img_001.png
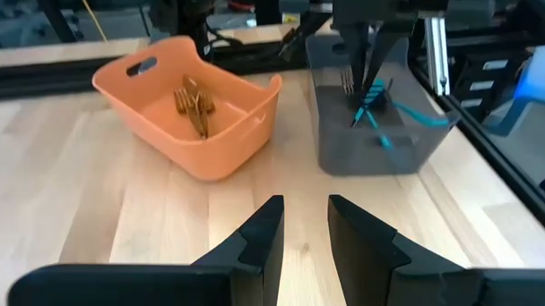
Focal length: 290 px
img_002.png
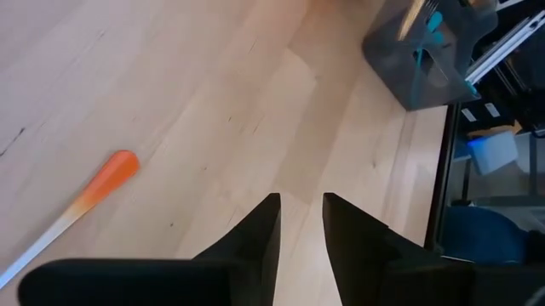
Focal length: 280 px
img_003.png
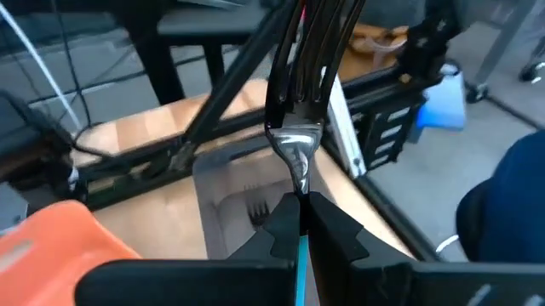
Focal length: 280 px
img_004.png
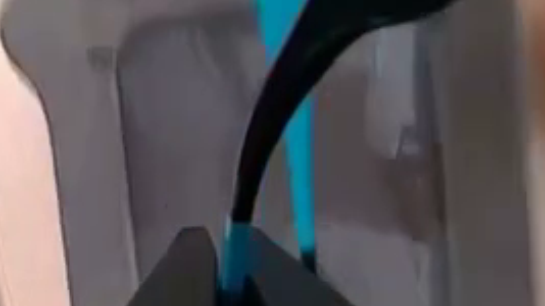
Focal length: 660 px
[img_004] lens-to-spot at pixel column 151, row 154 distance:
27 centimetres
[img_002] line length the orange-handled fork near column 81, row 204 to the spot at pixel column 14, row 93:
7 centimetres
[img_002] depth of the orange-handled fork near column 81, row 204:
17 centimetres
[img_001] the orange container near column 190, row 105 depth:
40 centimetres
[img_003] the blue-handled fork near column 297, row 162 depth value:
11 centimetres
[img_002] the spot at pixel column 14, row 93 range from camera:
16 centimetres
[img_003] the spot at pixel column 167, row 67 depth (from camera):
66 centimetres
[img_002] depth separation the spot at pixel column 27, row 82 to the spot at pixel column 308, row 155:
11 centimetres
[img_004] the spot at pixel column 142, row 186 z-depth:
27 centimetres
